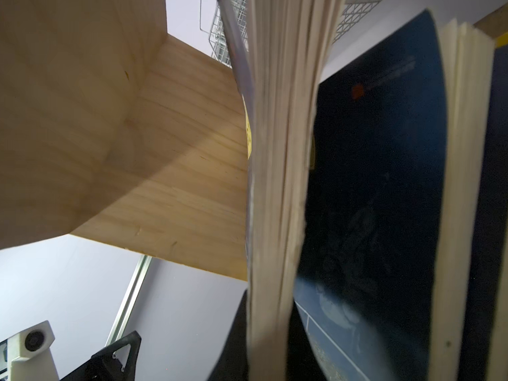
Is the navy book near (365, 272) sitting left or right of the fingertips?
right
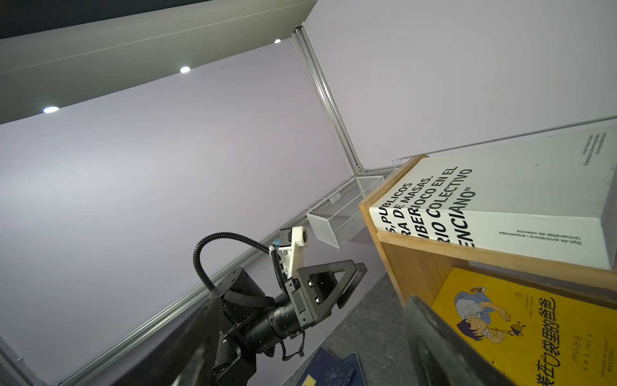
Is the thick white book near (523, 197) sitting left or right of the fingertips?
right
